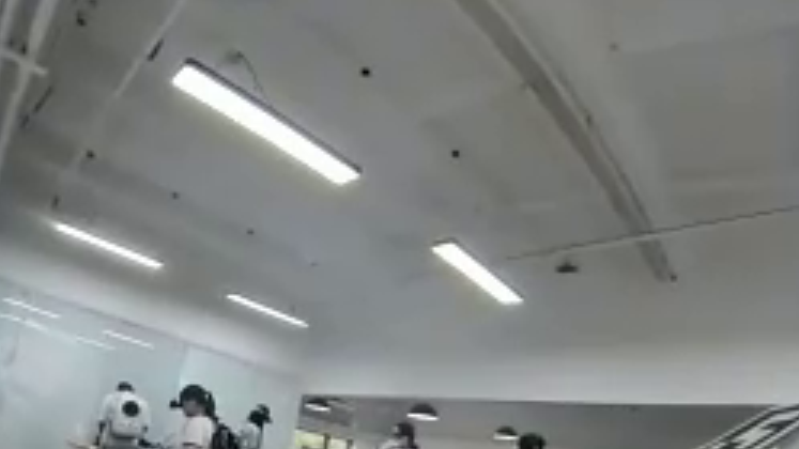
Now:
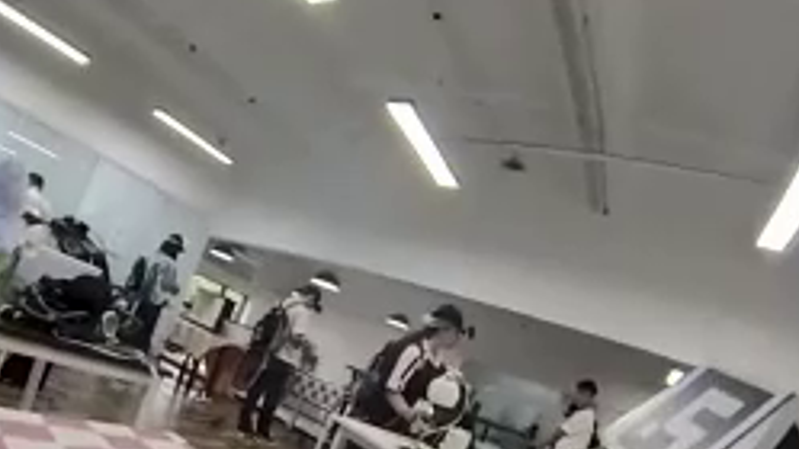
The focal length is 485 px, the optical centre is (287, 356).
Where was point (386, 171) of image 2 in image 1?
[450, 302]
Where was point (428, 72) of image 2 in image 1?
[463, 204]
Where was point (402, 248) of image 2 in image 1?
[486, 370]
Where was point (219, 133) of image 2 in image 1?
[290, 300]
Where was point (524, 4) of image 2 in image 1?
[529, 122]
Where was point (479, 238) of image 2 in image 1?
[558, 341]
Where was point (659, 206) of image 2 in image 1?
[722, 257]
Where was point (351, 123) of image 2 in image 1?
[406, 266]
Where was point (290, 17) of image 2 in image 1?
[326, 195]
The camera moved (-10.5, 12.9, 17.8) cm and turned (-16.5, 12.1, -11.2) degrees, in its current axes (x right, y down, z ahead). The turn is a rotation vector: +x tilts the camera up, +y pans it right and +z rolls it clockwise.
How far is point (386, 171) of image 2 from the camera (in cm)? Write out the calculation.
Match in image 1: (450, 302)
Lens distortion: too large to triangulate
Estimated depth: about 495.9 cm
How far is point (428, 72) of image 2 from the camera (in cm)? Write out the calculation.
Match in image 1: (463, 204)
Lens distortion: too large to triangulate
Estimated depth: about 357.2 cm
